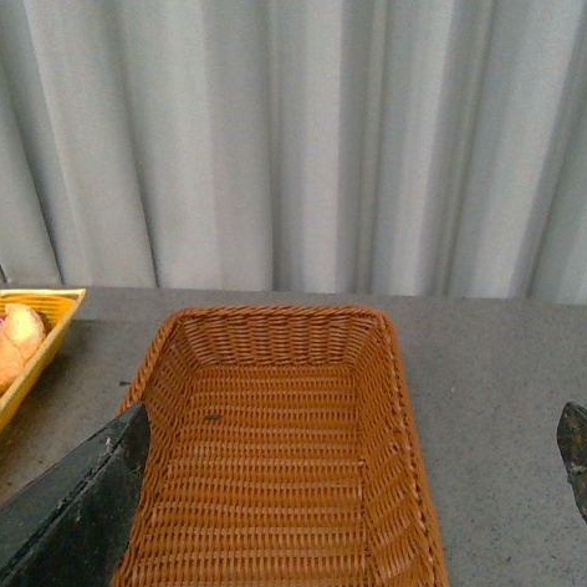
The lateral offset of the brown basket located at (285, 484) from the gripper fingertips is 1.0 inches to the left.
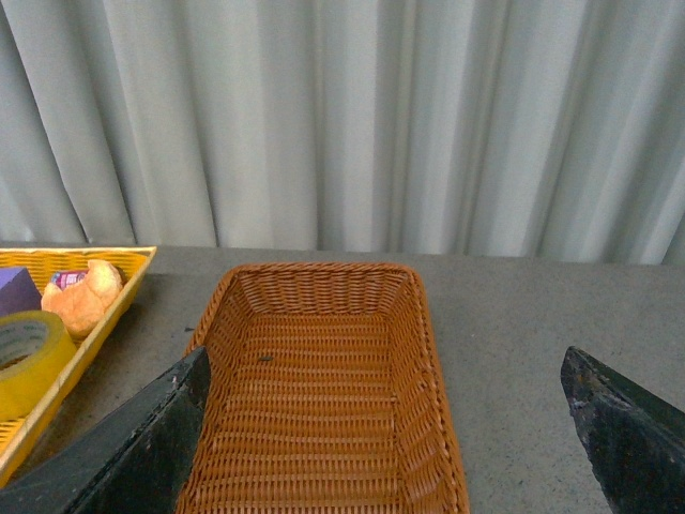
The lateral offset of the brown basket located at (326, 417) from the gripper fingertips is 1.0 inches to the left.
